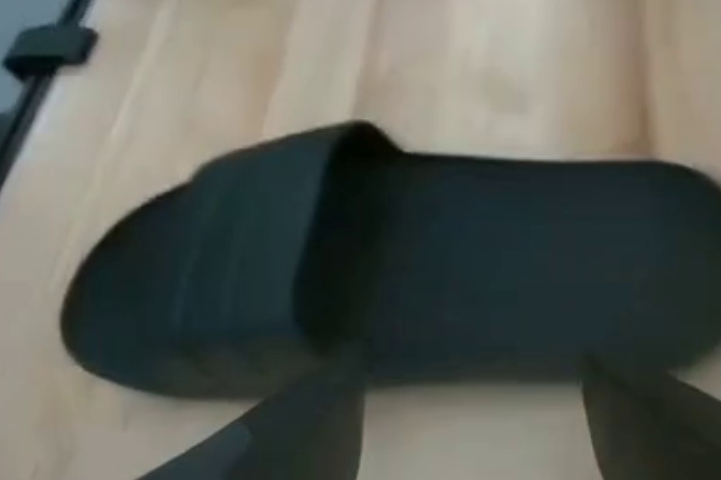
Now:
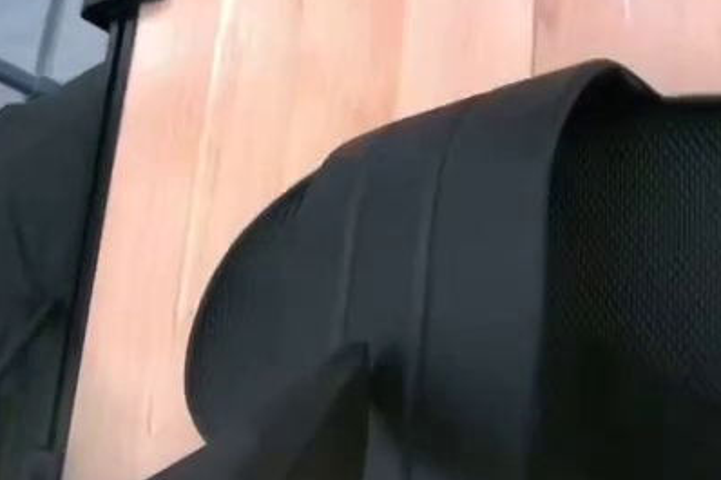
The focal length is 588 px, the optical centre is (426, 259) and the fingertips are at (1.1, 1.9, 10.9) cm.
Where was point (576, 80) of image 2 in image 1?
[337, 132]
